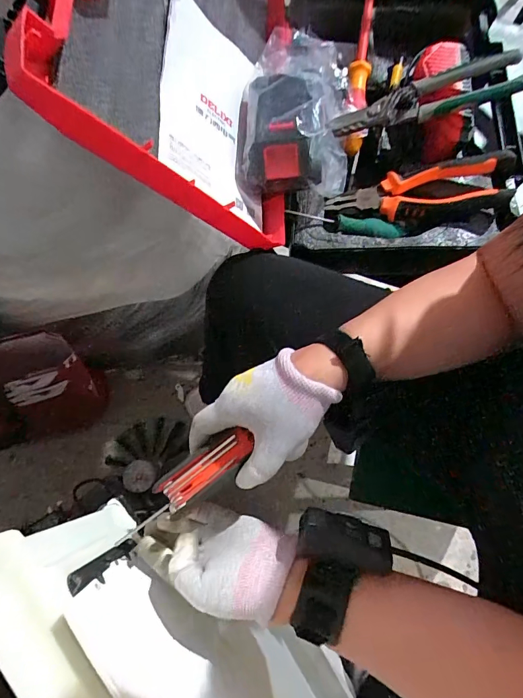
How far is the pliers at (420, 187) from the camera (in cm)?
44.0
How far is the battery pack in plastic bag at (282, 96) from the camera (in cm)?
42.4
